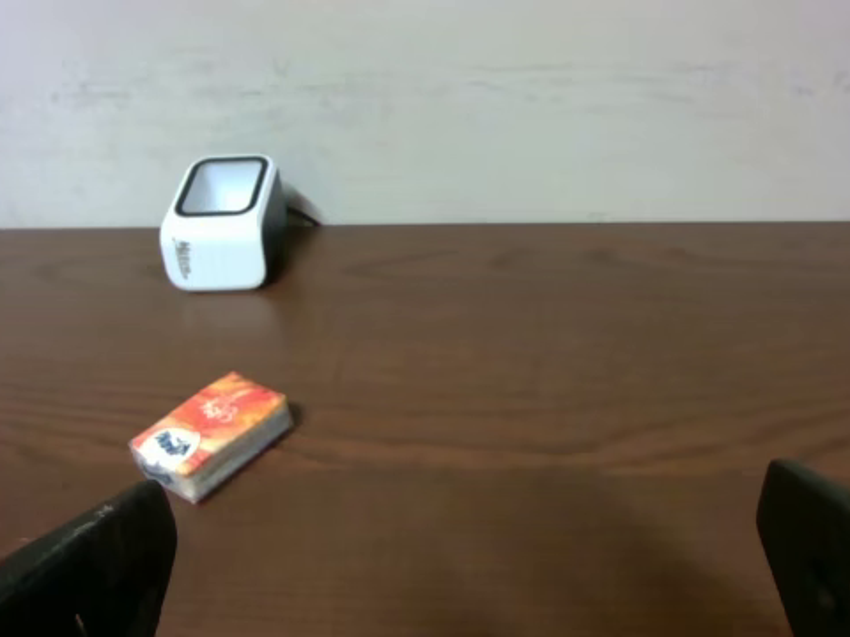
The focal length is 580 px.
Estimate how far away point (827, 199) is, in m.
0.57
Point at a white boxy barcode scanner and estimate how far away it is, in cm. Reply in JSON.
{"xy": [224, 222], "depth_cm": 47.6}
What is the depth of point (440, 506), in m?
0.29
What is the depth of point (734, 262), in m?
0.51
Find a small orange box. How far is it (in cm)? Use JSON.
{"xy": [220, 427], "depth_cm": 31.2}
